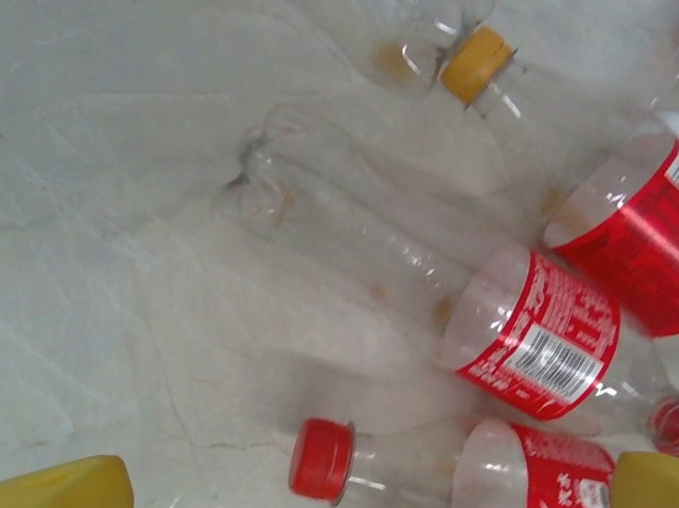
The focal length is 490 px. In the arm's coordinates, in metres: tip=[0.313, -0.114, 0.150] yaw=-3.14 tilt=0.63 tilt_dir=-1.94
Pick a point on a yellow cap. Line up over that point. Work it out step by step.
Yellow cap: pixel (487, 52)
Going straight down, the gripper lands at: (303, 420)
Gap right in the image ~ 0.073 m
Gap up in the image ~ 0.152 m
Image right, in the arm's axes = (cos(yaw), sin(yaw)) = (cos(-3.14), sin(-3.14)) = (-1.000, -0.002)
Image up, in the arm's axes = (-sin(yaw), cos(yaw)) = (0.002, -1.000)
Move = gap right * image right + gap up * image up = 0.073 * (-1.000, -0.002) + 0.152 * (0.002, -1.000) = (-0.073, -0.152) m
New position = tip + move = (0.313, -0.114) + (-0.073, -0.152) = (0.240, -0.266) m
Length of the move = sqrt((-0.073)**2 + (-0.152)**2) = 0.169 m
Already lined up (within 0.02 m)? 0.169 >= 0.02, so no
